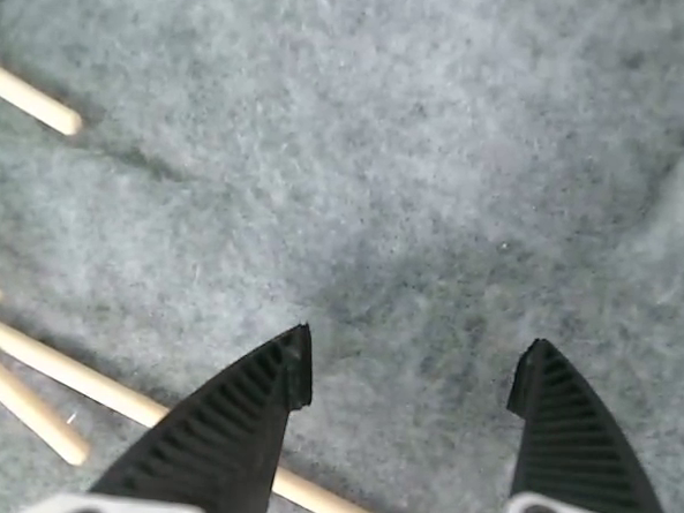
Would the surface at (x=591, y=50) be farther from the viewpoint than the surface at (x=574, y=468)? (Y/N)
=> Y
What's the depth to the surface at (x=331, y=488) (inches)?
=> roughly 5.2 inches
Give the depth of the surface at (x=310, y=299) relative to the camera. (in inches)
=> roughly 5.1 inches
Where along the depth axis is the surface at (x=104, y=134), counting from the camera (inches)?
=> roughly 5.1 inches
